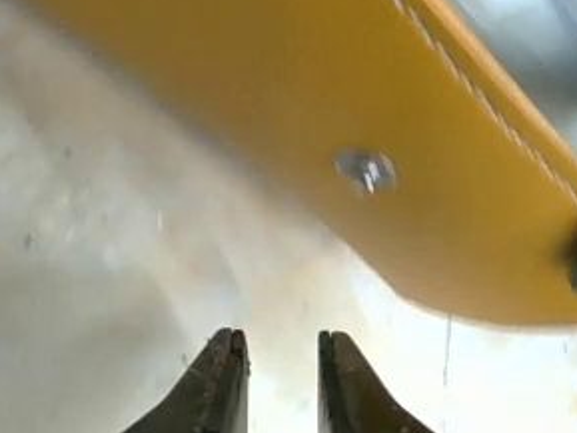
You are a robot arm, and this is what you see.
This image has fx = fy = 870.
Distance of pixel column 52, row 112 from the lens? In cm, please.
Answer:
~14.6 cm
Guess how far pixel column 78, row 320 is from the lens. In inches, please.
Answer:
~6.0 in
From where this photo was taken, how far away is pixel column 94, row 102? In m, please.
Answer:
~0.150 m
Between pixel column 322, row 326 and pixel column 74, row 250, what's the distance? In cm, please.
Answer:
~6.3 cm
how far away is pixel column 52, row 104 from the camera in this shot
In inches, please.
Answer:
~5.7 in
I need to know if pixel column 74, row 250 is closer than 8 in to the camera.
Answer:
Yes
